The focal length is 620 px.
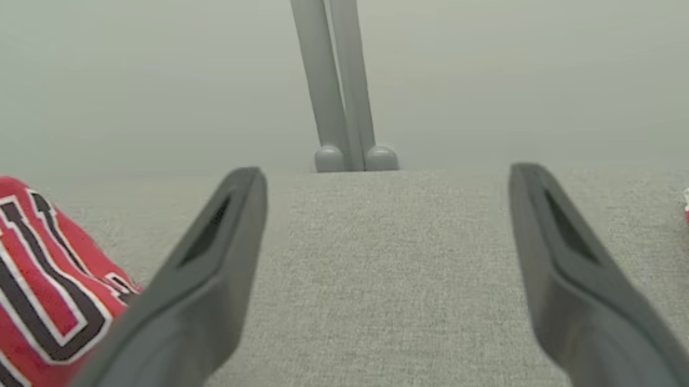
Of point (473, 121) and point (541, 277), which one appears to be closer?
point (541, 277)

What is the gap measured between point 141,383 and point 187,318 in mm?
12

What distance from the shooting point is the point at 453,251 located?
0.37m

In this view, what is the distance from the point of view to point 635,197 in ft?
1.28

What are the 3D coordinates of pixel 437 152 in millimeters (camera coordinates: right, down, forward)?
(118, -50, 763)

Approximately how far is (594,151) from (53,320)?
639 mm

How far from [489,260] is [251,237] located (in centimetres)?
27.3

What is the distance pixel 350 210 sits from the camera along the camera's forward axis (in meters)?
0.43

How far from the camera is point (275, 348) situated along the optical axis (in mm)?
319

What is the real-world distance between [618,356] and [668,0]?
65.8cm

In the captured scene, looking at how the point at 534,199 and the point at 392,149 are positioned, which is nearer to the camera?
the point at 534,199

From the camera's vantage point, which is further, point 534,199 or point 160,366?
point 534,199

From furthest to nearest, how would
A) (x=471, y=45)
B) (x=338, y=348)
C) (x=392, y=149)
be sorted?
1. (x=392, y=149)
2. (x=471, y=45)
3. (x=338, y=348)

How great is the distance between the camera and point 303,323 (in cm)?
33.0

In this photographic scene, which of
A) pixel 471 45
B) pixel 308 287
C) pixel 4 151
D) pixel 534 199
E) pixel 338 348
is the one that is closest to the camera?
pixel 534 199

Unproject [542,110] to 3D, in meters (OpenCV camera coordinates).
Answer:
(0.232, -0.096, 0.706)

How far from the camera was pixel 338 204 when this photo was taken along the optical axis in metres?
0.44

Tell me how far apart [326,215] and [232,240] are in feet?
1.09

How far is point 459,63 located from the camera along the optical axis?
27.40 inches

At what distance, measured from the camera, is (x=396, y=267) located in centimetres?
36.1

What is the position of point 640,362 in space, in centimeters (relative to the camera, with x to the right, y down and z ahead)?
(3.5, 2.0, 7.3)

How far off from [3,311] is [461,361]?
0.625 ft

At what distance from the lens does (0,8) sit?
0.79 m
